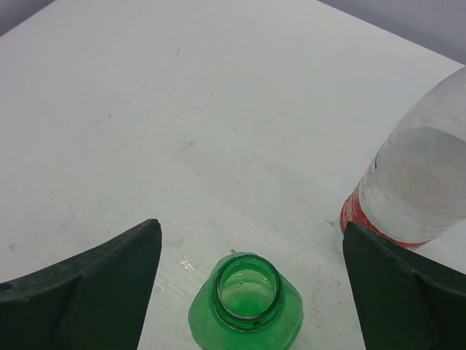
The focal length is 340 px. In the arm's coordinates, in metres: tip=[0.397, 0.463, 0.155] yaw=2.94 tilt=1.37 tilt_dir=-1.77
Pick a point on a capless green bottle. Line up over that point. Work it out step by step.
Capless green bottle: pixel (246, 314)
Going straight down, the gripper lands at: (248, 293)
Gap right in the image ≈ -0.002 m
Gap up in the image ≈ -0.037 m
Image right, in the arm's axes = (cos(yaw), sin(yaw)) = (cos(2.94), sin(2.94)) = (-0.980, 0.200)
Image up, in the arm's axes = (-sin(yaw), cos(yaw)) = (-0.200, -0.980)
Move = gap right * image right + gap up * image up = -0.002 * (-0.980, 0.200) + (-0.037) * (-0.200, -0.980) = (0.009, 0.036) m
Target = tip + move = (0.397, 0.463) + (0.009, 0.036) = (0.406, 0.499) m
Distance to move = sqrt(0.009^2 + 0.036^2) = 0.037 m
Lined up before the move (within 0.02 m)? 0.037 >= 0.02, so no
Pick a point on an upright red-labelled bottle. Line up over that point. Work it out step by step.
Upright red-labelled bottle: pixel (429, 175)
Going straight down, the gripper lands at: (248, 293)
Gap right in the image ≈ 0.084 m
Gap up in the image ≈ 0.026 m
Image right, in the arm's axes = (cos(yaw), sin(yaw)) = (cos(2.94), sin(2.94)) = (-0.980, 0.200)
Image up, in the arm's axes = (-sin(yaw), cos(yaw)) = (-0.200, -0.980)
Move = gap right * image right + gap up * image up = 0.084 * (-0.980, 0.200) + 0.026 * (-0.200, -0.980) = (-0.088, -0.009) m
Target = tip + move = (0.397, 0.463) + (-0.088, -0.009) = (0.309, 0.454) m
Distance to move = sqrt((-0.088)^2 + (-0.009)^2) = 0.088 m
Lined up before the move (within 0.02 m)? 0.088 >= 0.02, so no
